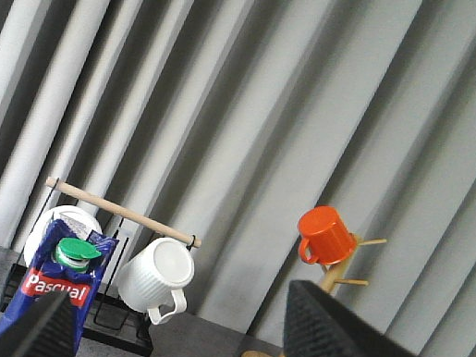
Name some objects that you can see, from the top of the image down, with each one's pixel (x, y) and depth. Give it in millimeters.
1. white mug: [80, 222]; 412 mm
2. orange mug: [326, 240]; 709 mm
3. white mug: [157, 276]; 597 mm

